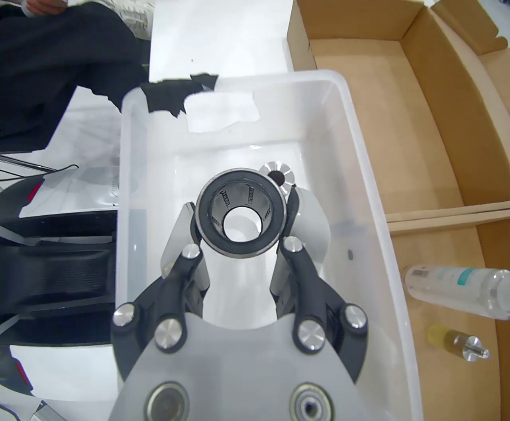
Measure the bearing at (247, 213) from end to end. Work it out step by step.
True size: about 5.1 cm
Edges: (195, 213), (286, 213)
Size in the image = 286 - 195 = 91 px
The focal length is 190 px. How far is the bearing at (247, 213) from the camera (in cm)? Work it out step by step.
Distance = focal length * true size / size in the image = 190 * 5.1 / 91 = 10.6 cm
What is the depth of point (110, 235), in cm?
58.4
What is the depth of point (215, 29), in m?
0.312
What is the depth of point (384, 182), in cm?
23.9
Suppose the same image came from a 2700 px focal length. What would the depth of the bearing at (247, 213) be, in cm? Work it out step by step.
Distance = focal length * true size / size in the image = 2700 * 5.1 / 91 = 151.3 cm
